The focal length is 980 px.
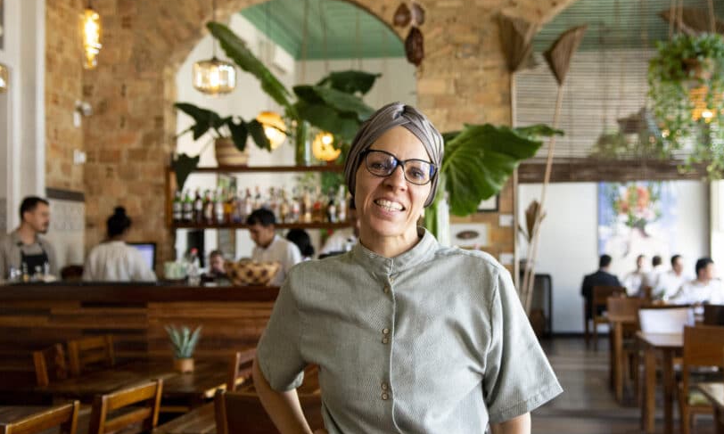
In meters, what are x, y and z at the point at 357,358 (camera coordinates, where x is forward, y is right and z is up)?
(1.57, -0.01, -0.23)

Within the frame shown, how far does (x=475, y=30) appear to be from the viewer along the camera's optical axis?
9.40 metres

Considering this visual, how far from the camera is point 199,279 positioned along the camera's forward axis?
22.0 ft

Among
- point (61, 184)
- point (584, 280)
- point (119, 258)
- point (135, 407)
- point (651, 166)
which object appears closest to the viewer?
point (135, 407)

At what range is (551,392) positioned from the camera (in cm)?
157

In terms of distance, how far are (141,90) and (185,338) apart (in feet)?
16.7

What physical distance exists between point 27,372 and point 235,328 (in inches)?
53.3

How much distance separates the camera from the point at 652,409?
6630 millimetres

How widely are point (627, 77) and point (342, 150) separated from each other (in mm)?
6449

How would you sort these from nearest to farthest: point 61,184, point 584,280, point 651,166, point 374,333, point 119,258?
point 374,333 → point 119,258 → point 61,184 → point 651,166 → point 584,280

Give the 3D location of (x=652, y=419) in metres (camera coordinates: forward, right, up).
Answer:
(6.71, 2.00, -1.40)

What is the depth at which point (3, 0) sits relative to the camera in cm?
847

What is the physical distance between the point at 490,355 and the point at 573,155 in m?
9.62

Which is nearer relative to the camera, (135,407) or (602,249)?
(135,407)

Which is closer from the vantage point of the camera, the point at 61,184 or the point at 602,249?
the point at 61,184

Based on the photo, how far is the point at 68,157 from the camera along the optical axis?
30.5ft

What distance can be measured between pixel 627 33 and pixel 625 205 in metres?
3.36

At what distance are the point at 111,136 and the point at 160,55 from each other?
0.92m

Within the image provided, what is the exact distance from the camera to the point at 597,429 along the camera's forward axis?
6926 mm

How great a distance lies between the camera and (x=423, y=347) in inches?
61.1

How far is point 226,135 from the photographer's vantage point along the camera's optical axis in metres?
9.86

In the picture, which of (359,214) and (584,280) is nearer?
(359,214)

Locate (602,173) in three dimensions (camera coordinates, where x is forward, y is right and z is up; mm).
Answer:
(10782, 2658, 484)
